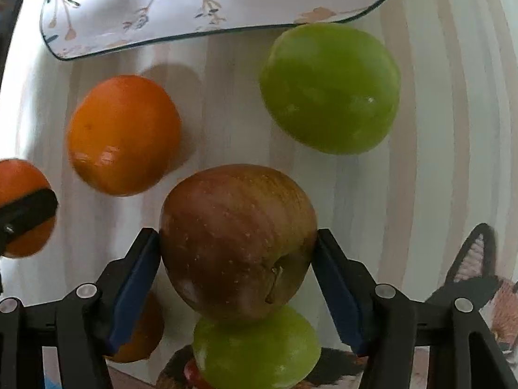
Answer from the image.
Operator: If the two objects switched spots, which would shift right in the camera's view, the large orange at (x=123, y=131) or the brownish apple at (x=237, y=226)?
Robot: the large orange
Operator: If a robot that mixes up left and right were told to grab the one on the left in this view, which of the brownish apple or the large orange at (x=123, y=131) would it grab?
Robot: the brownish apple
